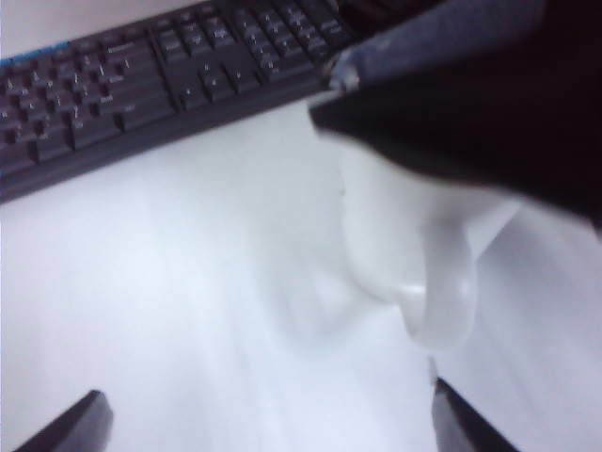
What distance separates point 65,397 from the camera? 22.2 centimetres
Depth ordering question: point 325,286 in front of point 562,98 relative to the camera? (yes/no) No
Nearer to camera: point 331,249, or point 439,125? Point 439,125
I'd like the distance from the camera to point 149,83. 31.4 centimetres
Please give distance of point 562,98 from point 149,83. 28.7 centimetres
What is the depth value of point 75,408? 8.8 centimetres
